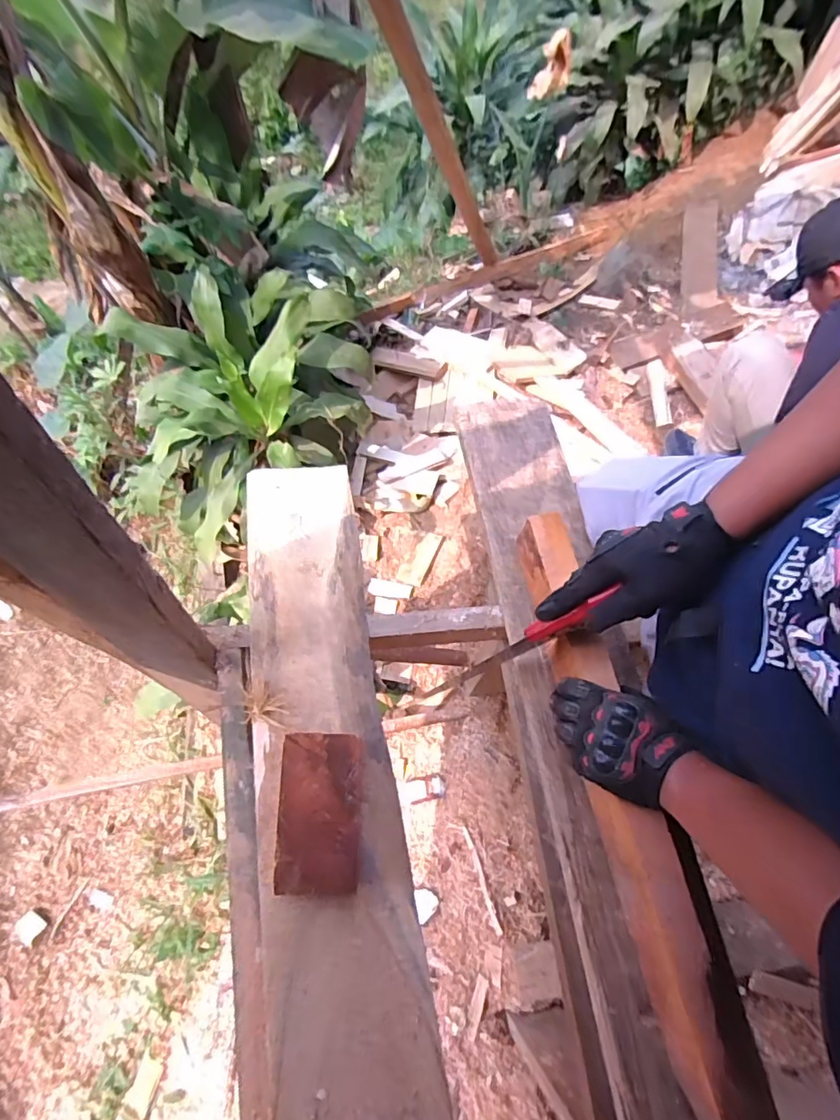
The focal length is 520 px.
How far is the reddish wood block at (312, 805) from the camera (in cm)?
60.1
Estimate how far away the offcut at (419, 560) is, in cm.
149.8
